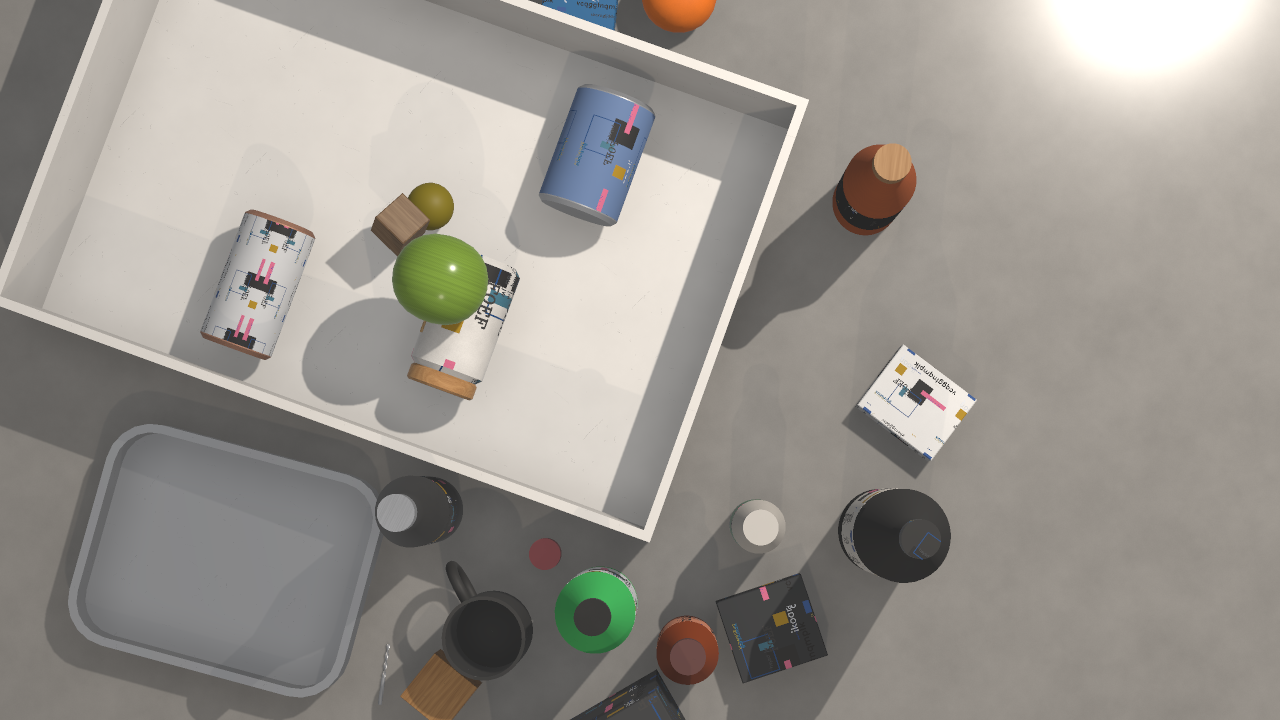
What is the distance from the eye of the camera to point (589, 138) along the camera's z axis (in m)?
1.787

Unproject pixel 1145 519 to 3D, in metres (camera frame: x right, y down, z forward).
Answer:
(0.454, 0.143, 1.834)

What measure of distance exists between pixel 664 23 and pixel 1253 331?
0.599 m

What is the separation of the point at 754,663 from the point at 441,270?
1.456ft

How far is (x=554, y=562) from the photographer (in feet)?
5.972

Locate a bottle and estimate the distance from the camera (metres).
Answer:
(596, 610), 1.644 metres

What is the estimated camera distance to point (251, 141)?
73.44 inches

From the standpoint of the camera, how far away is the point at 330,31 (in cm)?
187.1

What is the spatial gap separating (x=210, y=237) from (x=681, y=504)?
49.2 cm

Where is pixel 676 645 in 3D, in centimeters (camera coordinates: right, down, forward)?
(3.0, 23.8, 170.5)

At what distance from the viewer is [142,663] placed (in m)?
1.840

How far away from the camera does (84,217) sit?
6.113 feet

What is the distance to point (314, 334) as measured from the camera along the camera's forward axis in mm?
1853

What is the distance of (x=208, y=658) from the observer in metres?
1.836

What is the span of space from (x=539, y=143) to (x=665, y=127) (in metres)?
0.116
